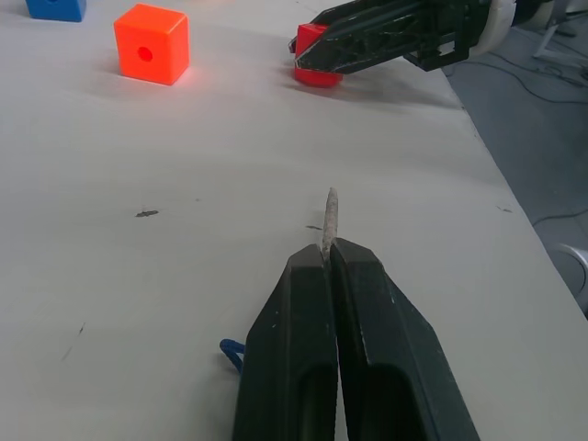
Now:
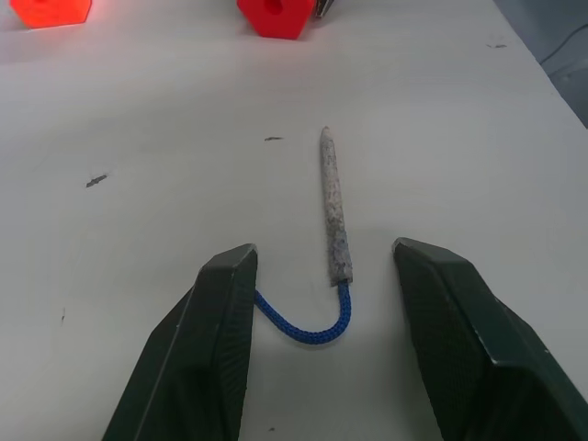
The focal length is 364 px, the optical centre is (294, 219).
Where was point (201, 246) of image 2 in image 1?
[229, 300]
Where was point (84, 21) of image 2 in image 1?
[172, 84]
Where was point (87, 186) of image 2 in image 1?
[137, 215]
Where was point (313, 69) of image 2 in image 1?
[355, 181]
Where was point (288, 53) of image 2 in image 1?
[335, 162]
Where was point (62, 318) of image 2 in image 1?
[78, 328]
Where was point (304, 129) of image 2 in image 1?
[339, 227]
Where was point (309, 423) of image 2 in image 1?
out of view
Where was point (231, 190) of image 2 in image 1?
[266, 259]
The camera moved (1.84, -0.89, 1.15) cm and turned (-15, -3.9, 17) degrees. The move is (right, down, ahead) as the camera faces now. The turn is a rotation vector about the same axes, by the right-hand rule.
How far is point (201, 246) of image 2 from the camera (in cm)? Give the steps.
Same point in image 1: (229, 300)
Lens distortion: small
Corrected for the turn = (229, 300) rotated by (15, 3.9, -17) degrees = (267, 216)
Disparity in x = 267 - 201 = 66 px
Pixels from centre = 267 - 294 = -27 px
Depth = (focal length * move right - pixels from centre * move ahead) / disparity = (364 * 1.84 - (-27) * 1.15) / 66 = (669.76 - (-31.05)) / 66 = 700.81 / 66 = 10.6 cm
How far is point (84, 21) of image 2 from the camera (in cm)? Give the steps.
Same point in image 1: (172, 84)
Lens distortion: small
Corrected for the turn = (172, 84) rotated by (15, 3.9, -17) degrees = (133, 13)
Disparity in x = 133 - 84 = 49 px
Pixels from centre = 133 - 294 = -161 px
Depth = (focal length * move right - pixels from centre * move ahead) / disparity = (364 * 1.84 - (-161) * 1.15) / 49 = (669.76 - (-185.15)) / 49 = 854.91 / 49 = 17.4 cm
